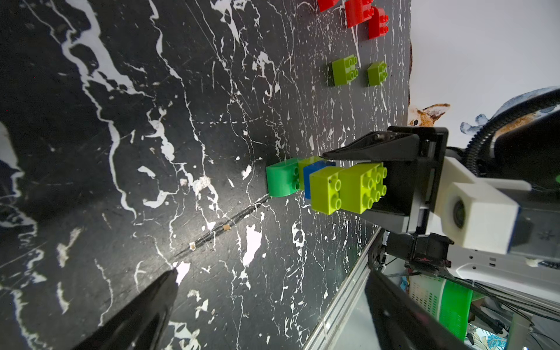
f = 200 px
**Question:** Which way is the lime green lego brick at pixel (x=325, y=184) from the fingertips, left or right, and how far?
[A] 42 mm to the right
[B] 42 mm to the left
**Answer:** A

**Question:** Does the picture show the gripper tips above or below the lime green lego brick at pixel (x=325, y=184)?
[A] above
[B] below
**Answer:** B

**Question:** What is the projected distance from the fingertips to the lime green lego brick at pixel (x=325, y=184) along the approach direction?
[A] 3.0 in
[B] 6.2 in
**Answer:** A

